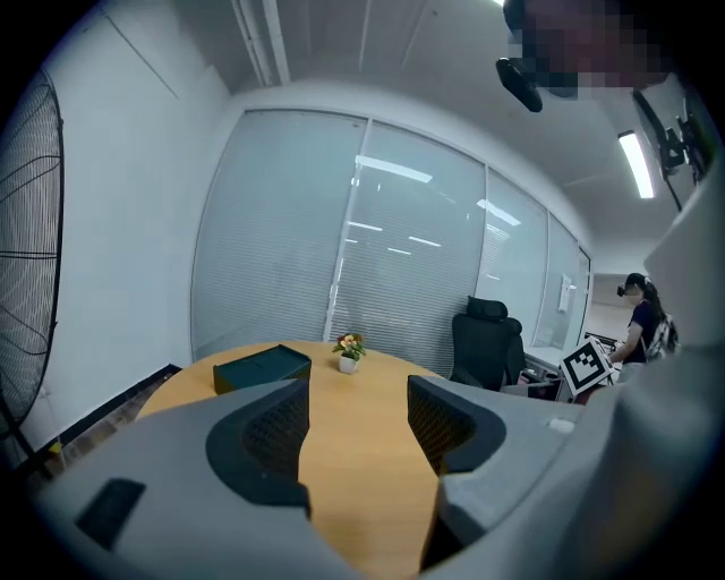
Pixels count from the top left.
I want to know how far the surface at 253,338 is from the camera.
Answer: 109.3 cm
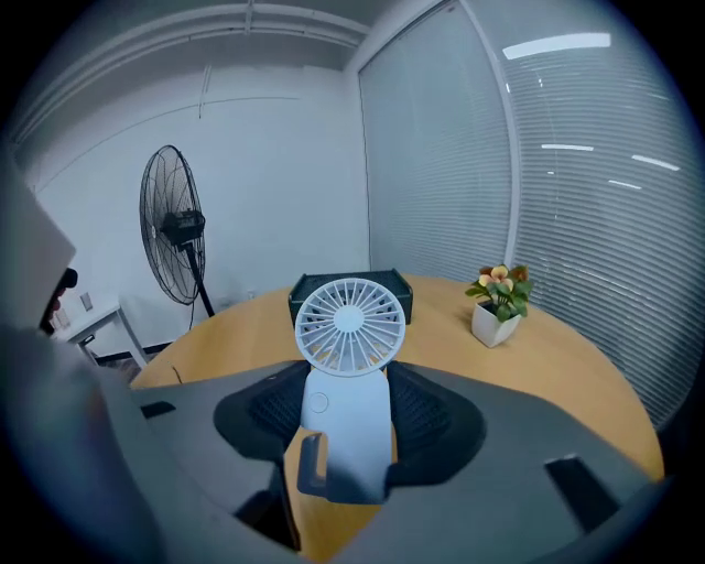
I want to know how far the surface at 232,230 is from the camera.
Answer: 117.4 cm
